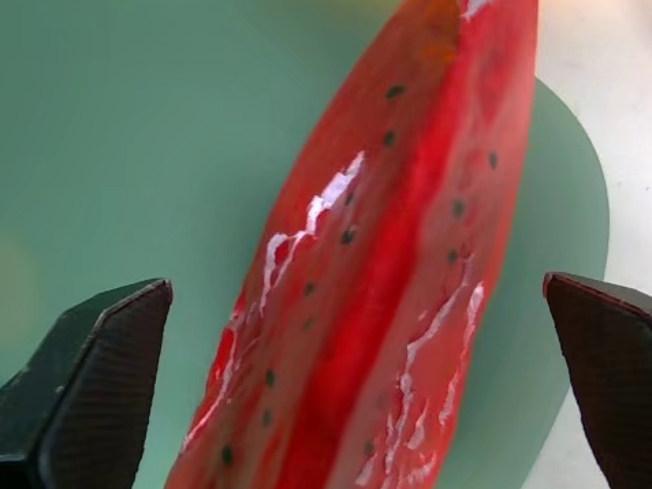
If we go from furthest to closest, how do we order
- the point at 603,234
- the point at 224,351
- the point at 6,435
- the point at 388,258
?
the point at 603,234 → the point at 224,351 → the point at 388,258 → the point at 6,435

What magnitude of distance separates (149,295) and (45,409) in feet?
0.103

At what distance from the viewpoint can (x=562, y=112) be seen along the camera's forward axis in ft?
0.571

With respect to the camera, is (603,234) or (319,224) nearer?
(319,224)

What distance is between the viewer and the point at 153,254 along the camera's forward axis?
159 mm

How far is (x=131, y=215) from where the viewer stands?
0.163 meters

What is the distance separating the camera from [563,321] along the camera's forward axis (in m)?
0.096

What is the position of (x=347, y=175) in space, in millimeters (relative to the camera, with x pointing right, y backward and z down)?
(3, -87, -11)

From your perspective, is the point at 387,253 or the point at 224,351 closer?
the point at 387,253

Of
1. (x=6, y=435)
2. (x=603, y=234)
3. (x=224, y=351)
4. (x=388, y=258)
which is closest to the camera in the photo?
(x=6, y=435)

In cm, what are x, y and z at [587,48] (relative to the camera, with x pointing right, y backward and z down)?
(8.5, -17.9, -6.4)

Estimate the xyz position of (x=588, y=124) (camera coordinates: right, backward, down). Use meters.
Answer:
(0.083, -0.173, -0.038)

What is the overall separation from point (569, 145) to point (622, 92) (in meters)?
0.027

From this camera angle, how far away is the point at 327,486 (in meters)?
0.071

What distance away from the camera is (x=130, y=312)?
0.080 m

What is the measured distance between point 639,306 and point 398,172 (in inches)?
1.56

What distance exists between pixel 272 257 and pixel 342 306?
3.2 centimetres

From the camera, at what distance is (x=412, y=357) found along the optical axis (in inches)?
3.41

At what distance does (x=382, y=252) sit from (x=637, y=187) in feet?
0.411

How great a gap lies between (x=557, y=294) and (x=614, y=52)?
12.1 centimetres

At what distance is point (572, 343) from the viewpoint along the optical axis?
0.309 feet

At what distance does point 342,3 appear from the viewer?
7.11 inches

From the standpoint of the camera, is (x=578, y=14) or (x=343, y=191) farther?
(x=578, y=14)
